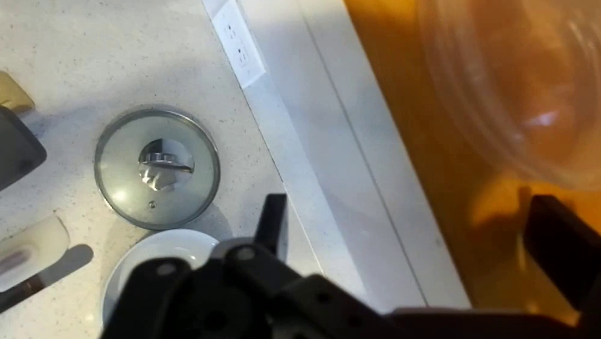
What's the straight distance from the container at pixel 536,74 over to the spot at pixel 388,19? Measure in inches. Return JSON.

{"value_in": 2.1}

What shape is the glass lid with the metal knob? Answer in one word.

Round

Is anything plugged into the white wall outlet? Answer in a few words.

No, it's empty

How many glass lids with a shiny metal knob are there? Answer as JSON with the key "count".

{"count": 1}

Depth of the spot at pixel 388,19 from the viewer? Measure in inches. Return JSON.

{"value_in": 5.6}

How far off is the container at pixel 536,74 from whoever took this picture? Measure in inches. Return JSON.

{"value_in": 5.6}

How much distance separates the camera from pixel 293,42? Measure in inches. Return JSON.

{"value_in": 6.1}

